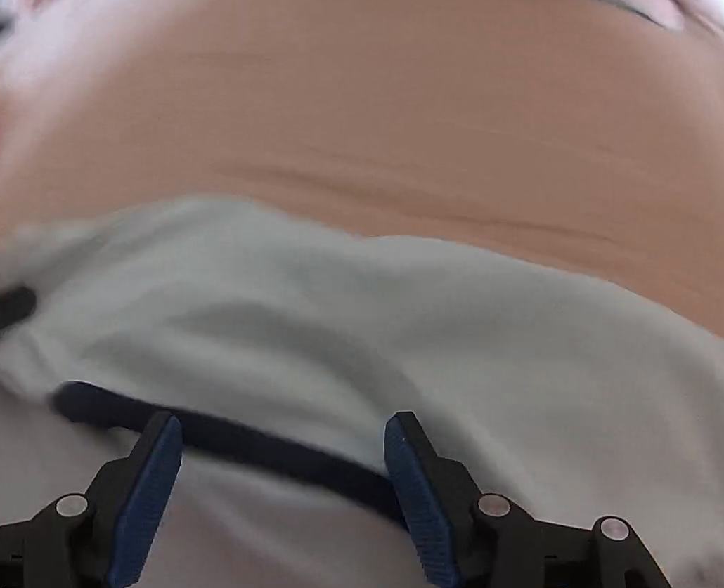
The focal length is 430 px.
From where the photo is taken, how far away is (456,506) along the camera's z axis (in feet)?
0.261

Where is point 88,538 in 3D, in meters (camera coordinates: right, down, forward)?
(-0.049, 0.046, 0.059)

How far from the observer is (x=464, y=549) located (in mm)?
70

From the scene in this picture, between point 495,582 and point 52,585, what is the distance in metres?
0.072

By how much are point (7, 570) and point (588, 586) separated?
109mm

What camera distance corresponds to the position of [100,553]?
0.187 ft

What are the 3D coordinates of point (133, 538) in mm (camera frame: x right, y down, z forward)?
(-43, 48, 66)

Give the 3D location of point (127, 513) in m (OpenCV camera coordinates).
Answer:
(-0.043, 0.043, 0.067)

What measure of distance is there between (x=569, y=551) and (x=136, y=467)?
0.094 metres

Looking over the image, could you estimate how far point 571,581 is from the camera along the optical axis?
0.219ft

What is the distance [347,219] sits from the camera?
10.70 inches

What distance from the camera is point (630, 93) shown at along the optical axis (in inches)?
13.46

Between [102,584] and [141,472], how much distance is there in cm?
3.1

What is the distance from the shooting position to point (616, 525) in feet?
0.228

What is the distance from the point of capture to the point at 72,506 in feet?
0.206

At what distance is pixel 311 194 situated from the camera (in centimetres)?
28.8
